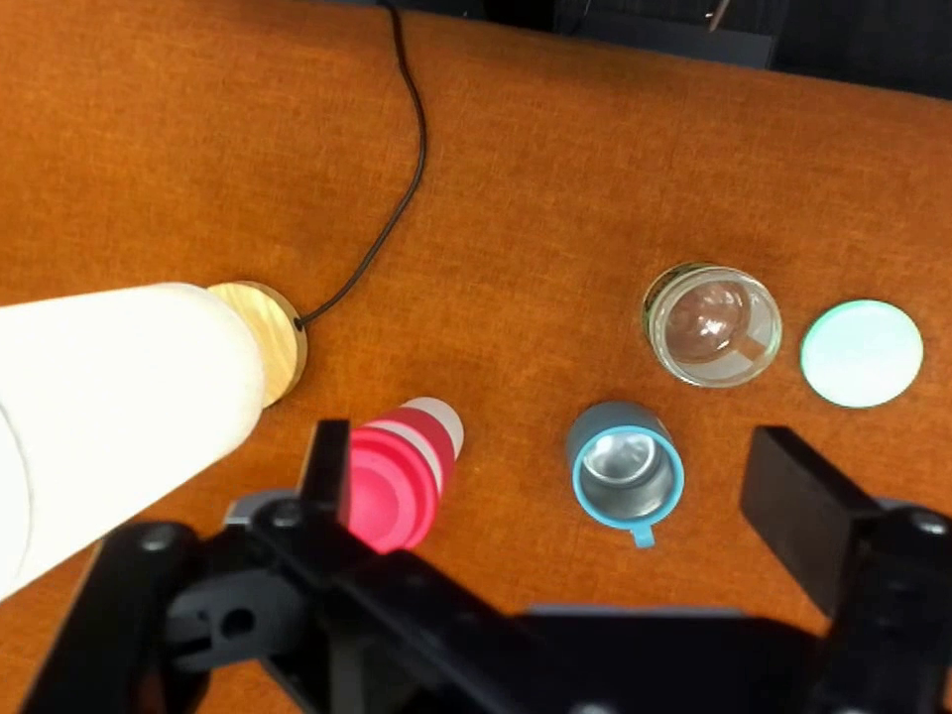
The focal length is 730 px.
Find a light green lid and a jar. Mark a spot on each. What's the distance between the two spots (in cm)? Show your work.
Light green lid: pixel (863, 354), depth ≈ 57.3 cm
Jar: pixel (711, 324), depth ≈ 52.9 cm
Offset across the image ≈ 13.9 cm
Depth offset = 57.3 - 52.9 = 4.4 cm
Total distance = √(offset across the image² + depth offset²) = √(13.9² + 4.4²) = 14.6 cm
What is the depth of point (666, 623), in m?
0.10
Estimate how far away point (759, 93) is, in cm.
58.4
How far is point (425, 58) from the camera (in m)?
0.62
